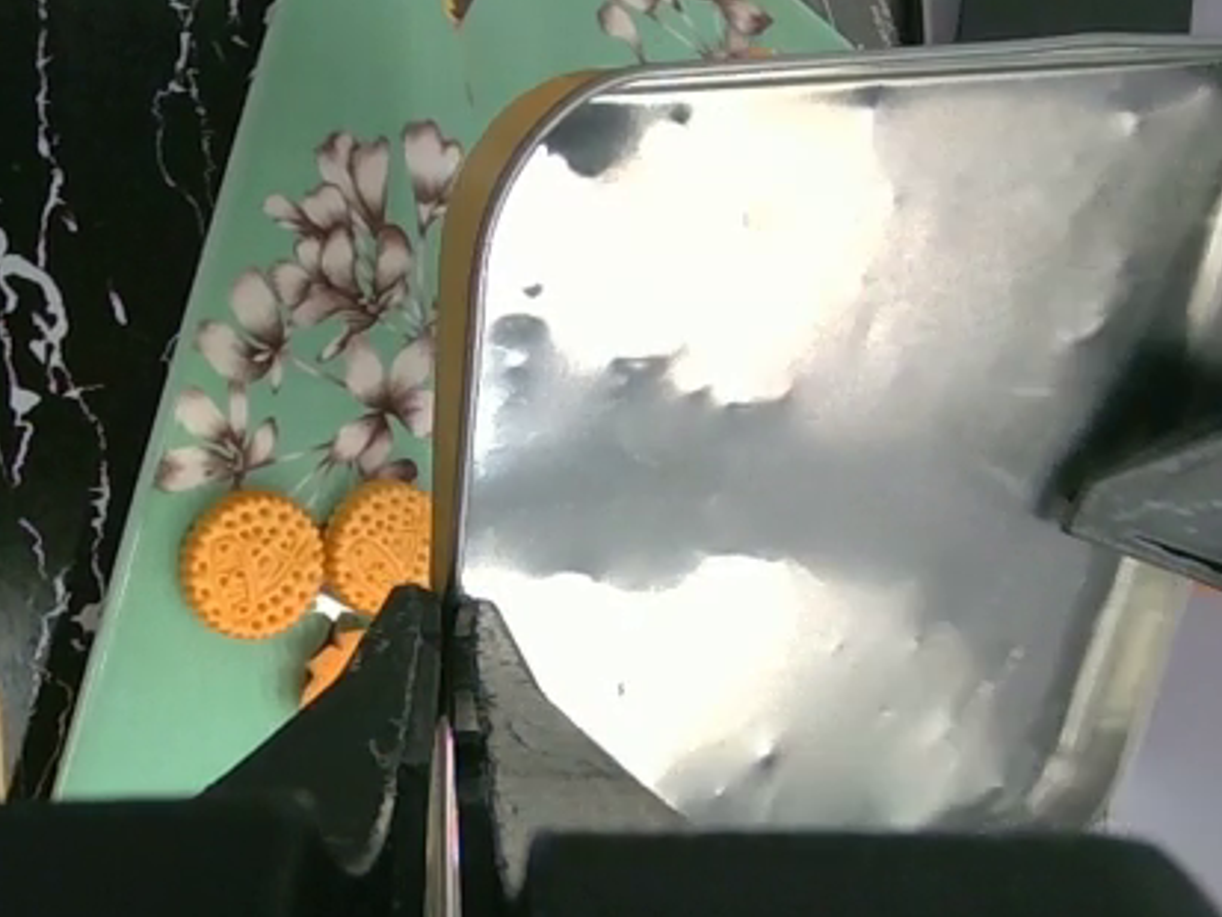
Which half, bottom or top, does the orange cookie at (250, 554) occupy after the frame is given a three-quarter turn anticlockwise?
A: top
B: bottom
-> A
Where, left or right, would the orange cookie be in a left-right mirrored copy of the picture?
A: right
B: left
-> A
